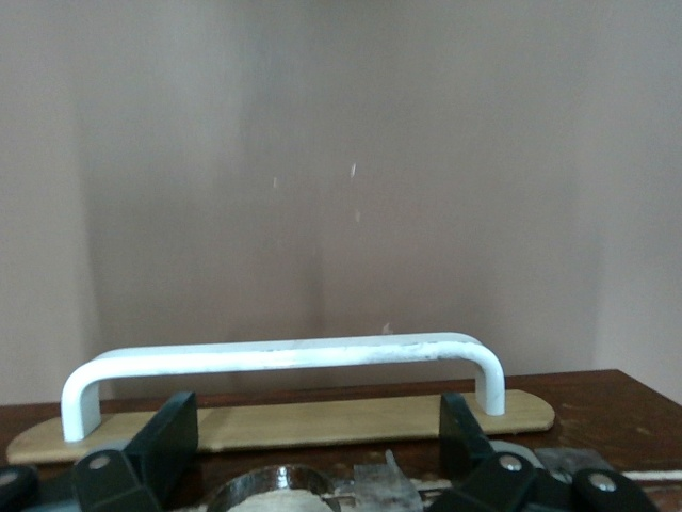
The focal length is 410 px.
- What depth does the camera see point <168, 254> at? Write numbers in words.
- Thirty centimetres
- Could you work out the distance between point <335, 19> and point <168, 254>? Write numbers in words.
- Twenty centimetres
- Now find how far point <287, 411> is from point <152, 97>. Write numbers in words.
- Twenty-three centimetres
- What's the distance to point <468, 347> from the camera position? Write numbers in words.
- Seventeen centimetres
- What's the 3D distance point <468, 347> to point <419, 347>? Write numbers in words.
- Two centimetres
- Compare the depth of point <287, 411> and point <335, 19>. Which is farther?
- Point <335, 19>
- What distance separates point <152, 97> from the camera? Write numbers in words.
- Twenty-eight centimetres
